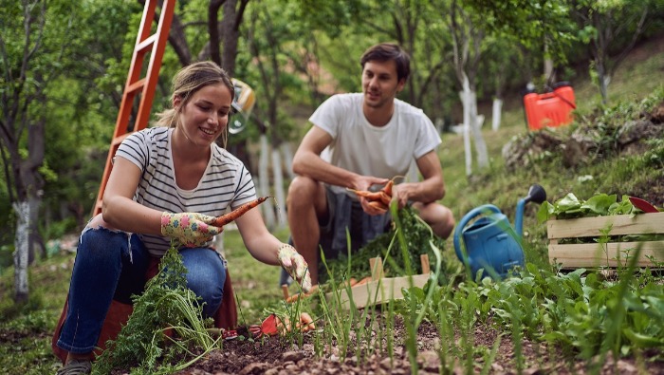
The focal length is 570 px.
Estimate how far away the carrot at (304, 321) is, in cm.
225.8
